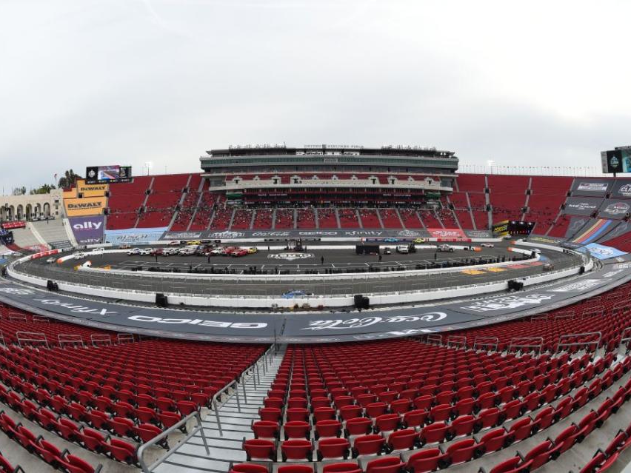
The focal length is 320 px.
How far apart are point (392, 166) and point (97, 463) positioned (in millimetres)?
79284

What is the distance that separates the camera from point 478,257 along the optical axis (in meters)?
40.5

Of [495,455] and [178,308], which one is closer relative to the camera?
[495,455]

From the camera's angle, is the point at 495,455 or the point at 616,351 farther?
the point at 616,351

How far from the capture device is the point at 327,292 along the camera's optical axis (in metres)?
22.2

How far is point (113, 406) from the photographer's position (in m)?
6.48

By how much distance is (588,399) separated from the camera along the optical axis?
251 inches

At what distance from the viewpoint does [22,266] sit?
36.0 meters

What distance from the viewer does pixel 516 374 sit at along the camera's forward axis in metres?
7.62

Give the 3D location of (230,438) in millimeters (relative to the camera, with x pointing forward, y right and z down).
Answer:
(5927, -1578, 3766)

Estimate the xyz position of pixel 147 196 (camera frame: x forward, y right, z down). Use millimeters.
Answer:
(75774, -40057, -9505)

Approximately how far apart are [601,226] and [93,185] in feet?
339

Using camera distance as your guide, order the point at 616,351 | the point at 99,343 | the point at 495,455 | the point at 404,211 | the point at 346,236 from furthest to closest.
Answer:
the point at 404,211 > the point at 346,236 > the point at 99,343 > the point at 616,351 > the point at 495,455

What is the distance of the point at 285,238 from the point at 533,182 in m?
61.2

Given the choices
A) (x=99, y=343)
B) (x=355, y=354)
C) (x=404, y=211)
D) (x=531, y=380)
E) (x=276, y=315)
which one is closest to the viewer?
(x=531, y=380)

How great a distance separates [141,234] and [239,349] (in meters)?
57.3

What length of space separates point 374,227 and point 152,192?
177ft

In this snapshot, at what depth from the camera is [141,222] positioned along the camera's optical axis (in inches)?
2619

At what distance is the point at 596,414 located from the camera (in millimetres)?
5198

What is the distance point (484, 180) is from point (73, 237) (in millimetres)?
92114

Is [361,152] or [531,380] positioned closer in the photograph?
[531,380]

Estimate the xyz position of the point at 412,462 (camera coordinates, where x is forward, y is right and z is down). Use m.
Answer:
(4.31, 1.32, 3.06)

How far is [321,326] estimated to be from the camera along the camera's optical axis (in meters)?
17.0
